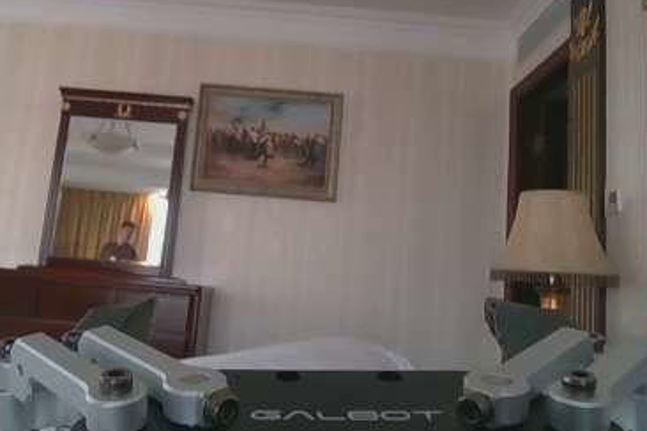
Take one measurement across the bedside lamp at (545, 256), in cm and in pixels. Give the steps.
Actual span ≈ 40.3 cm
Edge pixels: (521, 193), (563, 302)
Span in the image = √((563 - 521)² + (302 - 193)²) = 117 px
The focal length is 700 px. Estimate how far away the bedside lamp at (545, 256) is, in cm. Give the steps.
Depth = focal length · actual span / span in the image = 700 · 40.3 / 117 = 241.1 cm
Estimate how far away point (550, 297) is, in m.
2.420
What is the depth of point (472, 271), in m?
3.696
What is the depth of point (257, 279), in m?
3.678
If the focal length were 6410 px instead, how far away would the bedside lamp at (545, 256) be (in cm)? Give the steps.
Depth = focal length · actual span / span in the image = 6410 · 40.3 / 117 = 2207.9 cm
